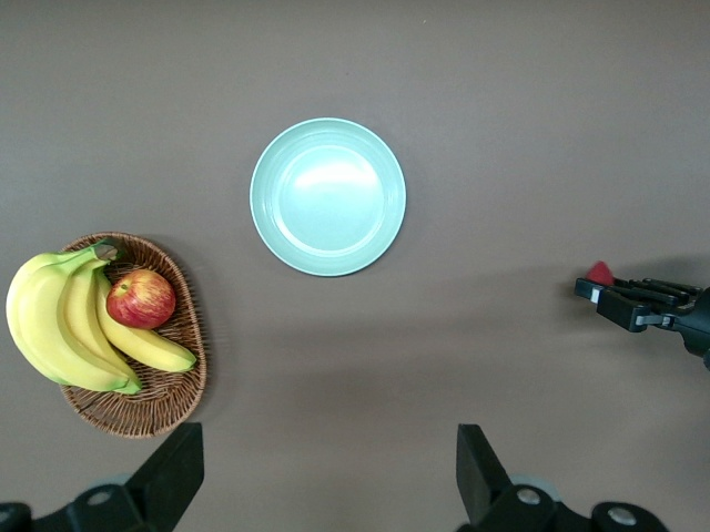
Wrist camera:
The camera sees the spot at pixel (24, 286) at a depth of 479 millimeters.
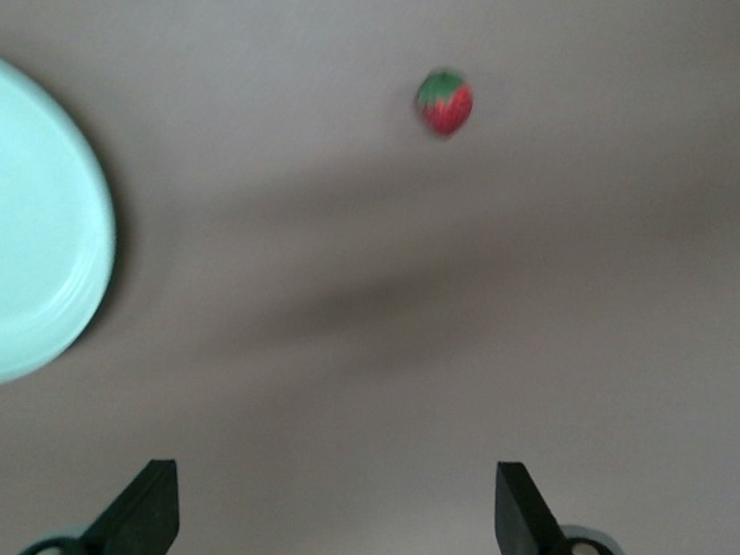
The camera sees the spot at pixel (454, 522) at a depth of 422 millimeters.
